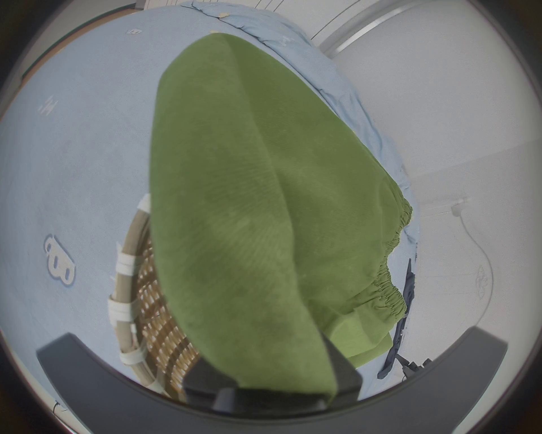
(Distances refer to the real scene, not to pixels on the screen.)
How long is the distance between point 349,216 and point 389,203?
65 mm

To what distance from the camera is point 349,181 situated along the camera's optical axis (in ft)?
0.335

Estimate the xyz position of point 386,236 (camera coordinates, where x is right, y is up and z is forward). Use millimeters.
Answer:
(119, -20, 127)

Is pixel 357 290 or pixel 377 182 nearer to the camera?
pixel 377 182

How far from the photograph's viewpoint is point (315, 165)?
0.317ft

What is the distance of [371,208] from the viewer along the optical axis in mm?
106

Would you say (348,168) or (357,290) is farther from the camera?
(357,290)

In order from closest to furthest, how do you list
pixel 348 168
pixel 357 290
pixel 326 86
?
pixel 348 168
pixel 357 290
pixel 326 86

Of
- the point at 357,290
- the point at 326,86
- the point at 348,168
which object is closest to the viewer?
the point at 348,168

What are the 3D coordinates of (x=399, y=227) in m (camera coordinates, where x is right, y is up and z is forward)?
(0.147, -0.012, 0.133)

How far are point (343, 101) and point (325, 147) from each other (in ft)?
1.535

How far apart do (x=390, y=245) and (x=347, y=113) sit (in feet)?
1.534

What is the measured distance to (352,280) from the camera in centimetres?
12.7

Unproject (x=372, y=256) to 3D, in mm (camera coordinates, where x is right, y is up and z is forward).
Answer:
(101, -39, 125)

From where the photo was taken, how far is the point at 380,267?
0.146 metres

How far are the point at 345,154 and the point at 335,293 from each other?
123 millimetres

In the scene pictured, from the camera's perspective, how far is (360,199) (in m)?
0.104

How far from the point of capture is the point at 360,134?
418 mm

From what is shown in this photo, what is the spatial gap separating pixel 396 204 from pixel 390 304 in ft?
0.373

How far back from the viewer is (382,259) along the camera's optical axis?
0.444ft

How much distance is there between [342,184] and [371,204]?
0.033 m

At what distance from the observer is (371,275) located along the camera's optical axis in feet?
0.445
